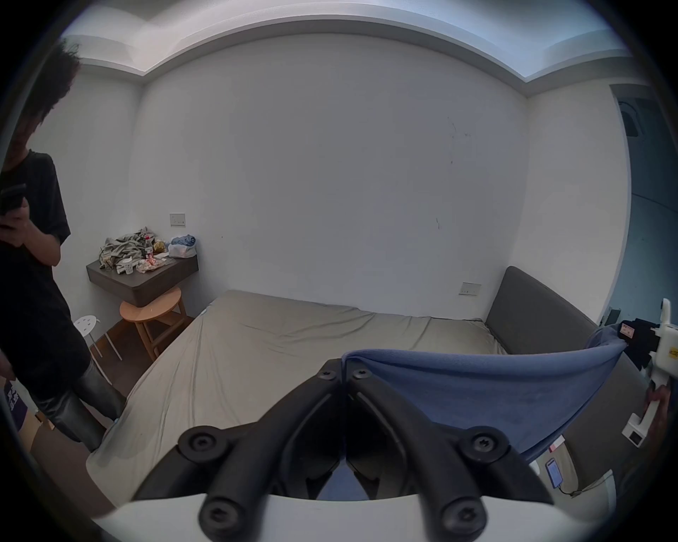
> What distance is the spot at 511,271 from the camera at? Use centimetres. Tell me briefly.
In this image, the depth of the spot at 511,271 is roughly 108 centimetres.
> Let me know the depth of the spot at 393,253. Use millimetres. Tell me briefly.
The spot at 393,253 has a depth from the camera of 1203 millimetres.
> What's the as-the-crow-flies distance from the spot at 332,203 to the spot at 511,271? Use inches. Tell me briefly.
Taking depth into account, the spot at 332,203 and the spot at 511,271 are 52 inches apart.
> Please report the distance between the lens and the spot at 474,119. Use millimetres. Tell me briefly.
The estimated depth of the spot at 474,119 from the camera is 834 millimetres.
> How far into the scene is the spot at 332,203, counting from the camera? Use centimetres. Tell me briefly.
From the lens, the spot at 332,203 is about 111 centimetres away.
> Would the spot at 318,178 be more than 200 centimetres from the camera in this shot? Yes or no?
No.
